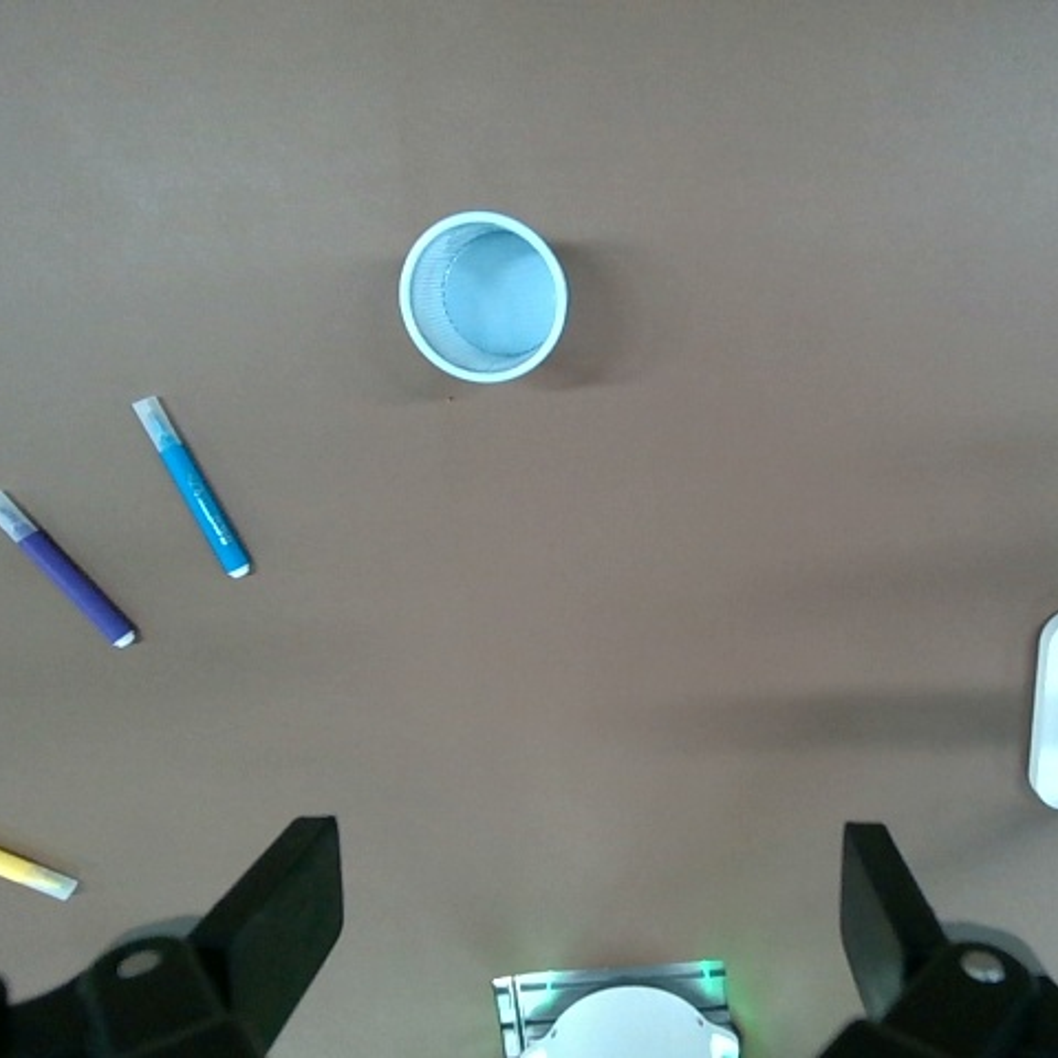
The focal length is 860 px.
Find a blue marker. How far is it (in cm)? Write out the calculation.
Location: (192, 488)
Edges: (143, 397), (244, 576)
Apparent size = sqrt((244 - 143)**2 + (576 - 397)**2) = 206 px
True size ~ 13.5 cm
Distance = focal length * true size / apparent size = 860 * 13.5 / 206 = 56.4 cm
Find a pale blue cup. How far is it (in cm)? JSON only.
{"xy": [486, 294], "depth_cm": 54.9}
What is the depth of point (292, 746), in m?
0.644
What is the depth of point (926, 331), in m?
0.572
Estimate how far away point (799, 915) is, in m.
0.707
